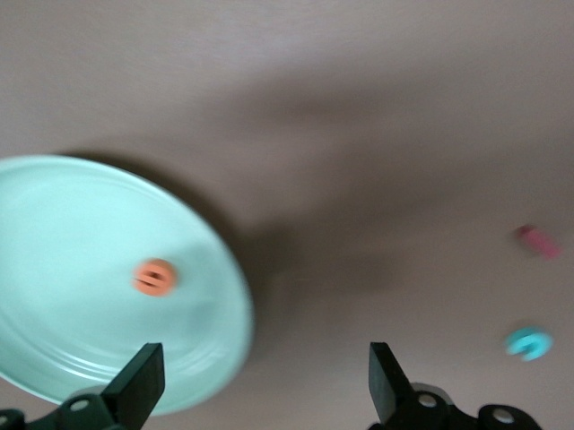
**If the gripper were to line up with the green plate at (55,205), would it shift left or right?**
Left.

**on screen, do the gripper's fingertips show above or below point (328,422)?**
Above.

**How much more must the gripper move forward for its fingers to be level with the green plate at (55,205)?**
5.0 centimeters.

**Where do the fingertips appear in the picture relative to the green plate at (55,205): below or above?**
Below.

